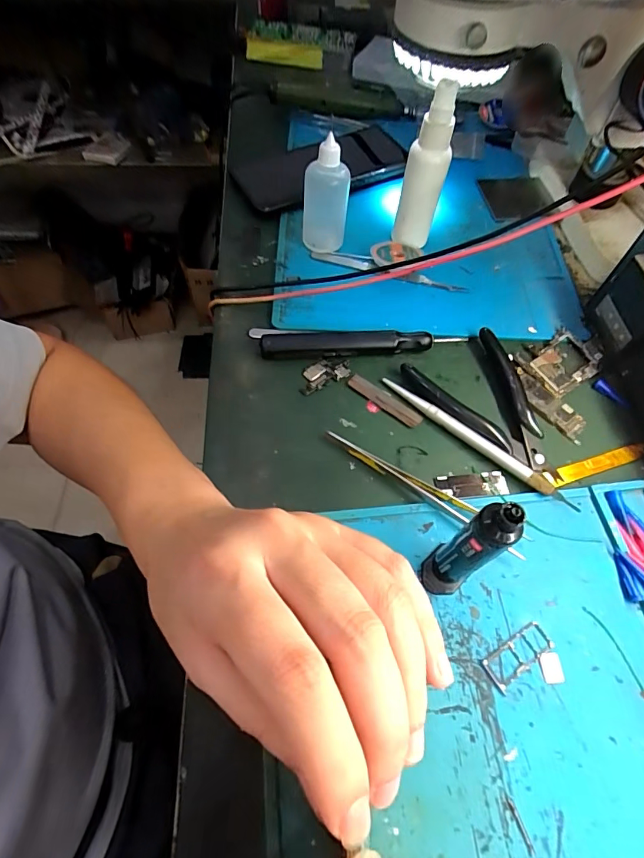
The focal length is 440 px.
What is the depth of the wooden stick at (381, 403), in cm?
30.2
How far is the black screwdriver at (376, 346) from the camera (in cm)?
31.7
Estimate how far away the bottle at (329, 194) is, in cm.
34.1
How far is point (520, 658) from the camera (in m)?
0.221
